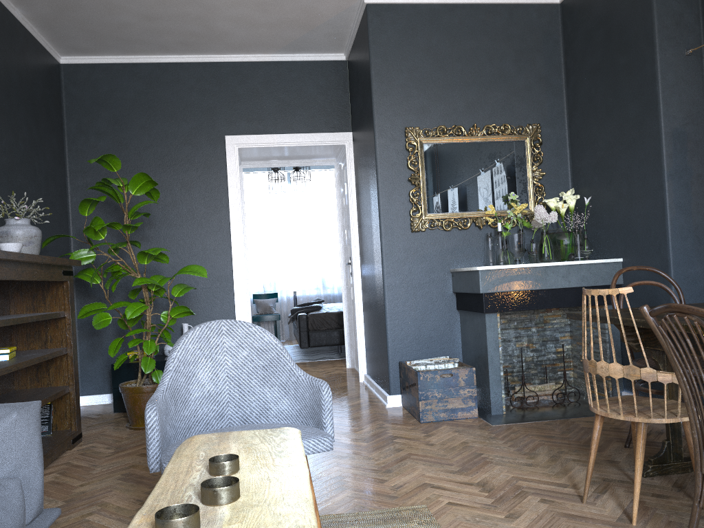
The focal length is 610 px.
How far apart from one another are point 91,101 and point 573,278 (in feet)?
13.8

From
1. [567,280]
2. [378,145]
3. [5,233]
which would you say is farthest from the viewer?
[378,145]

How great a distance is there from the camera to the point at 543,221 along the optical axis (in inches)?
168

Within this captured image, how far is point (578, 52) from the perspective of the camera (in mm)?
4434

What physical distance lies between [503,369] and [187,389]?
286cm

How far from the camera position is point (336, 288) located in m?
10.1

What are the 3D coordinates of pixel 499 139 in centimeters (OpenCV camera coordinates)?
(110, -100, 454)

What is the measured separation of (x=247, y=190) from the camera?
32.6ft

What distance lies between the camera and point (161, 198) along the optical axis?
17.6 ft

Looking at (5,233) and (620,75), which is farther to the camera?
(620,75)

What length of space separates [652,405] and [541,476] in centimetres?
63

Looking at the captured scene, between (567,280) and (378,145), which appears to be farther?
(378,145)

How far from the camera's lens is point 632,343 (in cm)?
267

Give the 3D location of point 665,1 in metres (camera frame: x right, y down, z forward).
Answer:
(1.84, -1.60, 3.57)

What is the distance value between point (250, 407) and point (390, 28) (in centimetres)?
322

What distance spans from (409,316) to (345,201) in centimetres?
229

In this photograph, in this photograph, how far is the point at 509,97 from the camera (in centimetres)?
459

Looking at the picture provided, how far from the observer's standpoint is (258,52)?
5.41 m

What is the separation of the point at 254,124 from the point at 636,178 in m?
3.22

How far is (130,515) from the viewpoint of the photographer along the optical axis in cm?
257

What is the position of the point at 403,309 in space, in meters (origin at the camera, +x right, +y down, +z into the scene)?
(0.38, 0.26, 4.46)

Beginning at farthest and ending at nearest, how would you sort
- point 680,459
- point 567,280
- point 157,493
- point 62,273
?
point 567,280 → point 62,273 → point 680,459 → point 157,493
